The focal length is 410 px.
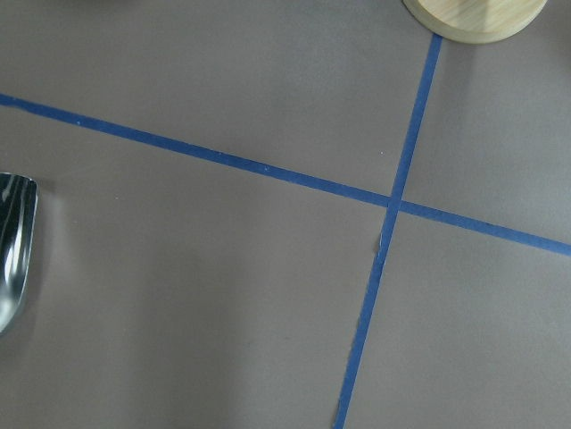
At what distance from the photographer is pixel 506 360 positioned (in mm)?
368

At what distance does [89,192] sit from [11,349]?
152 millimetres

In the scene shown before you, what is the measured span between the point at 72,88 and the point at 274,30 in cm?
18.5

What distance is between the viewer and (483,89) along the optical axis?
373 millimetres

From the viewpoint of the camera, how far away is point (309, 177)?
367mm

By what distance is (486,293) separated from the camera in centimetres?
36.9

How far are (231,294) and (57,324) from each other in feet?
0.502

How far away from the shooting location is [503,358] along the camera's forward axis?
0.368 meters

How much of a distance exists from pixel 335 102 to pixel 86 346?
30.6 cm

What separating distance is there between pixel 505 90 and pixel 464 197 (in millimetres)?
104

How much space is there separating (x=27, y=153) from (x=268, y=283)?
241 millimetres

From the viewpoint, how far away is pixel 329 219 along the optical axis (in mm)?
366

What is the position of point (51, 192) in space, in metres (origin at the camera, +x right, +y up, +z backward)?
(-0.206, 0.018, -0.361)

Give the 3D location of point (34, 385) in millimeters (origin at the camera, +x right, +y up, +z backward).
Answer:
(-218, -149, -355)

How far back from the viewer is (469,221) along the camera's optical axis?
0.370m

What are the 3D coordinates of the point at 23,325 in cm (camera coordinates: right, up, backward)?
(-22.8, -9.8, -35.7)

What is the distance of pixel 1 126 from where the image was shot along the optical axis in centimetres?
36.1

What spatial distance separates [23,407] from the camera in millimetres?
355
